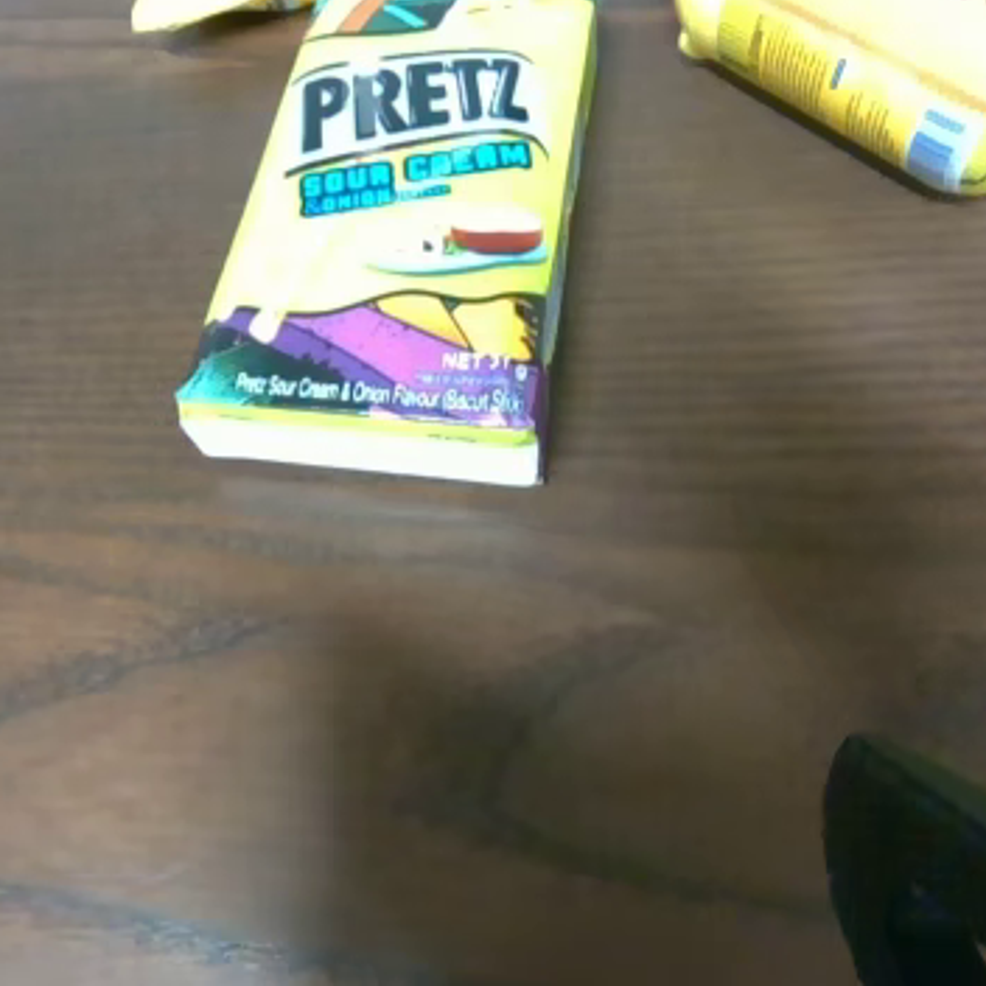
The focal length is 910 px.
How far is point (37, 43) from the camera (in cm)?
29.9
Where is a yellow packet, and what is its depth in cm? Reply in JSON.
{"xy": [948, 65], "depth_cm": 19.4}
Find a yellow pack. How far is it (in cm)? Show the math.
Location: (382, 323)
Edges: (251, 197), (565, 238)
Span in the image = sqrt((565 - 251)**2 + (238 - 197)**2) = 317 px
Physical span ~ 7.2 cm
Distance = focal length * physical span / span in the image = 910 * 7.2 / 317 = 20.7 cm
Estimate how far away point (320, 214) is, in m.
0.205
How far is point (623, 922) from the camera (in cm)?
15.8
